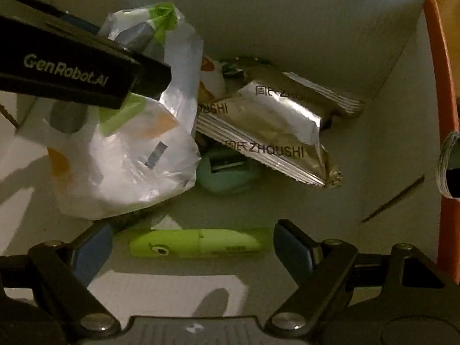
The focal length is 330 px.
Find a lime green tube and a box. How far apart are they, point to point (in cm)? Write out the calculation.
Lime green tube: at (185, 243), depth ≈ 18.3 cm
Box: at (345, 25), depth ≈ 18.2 cm
Difference in the image plane ≈ 16.7 cm
Depth difference = 18.3 − 18.2 = 0.1 cm
Straight-line distance = √(difference in the image plane² + depth difference²) = √(16.7² + 0.1²) = 16.7 cm
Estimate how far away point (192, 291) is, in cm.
18.5
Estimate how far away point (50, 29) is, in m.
0.097
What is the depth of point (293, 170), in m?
0.166
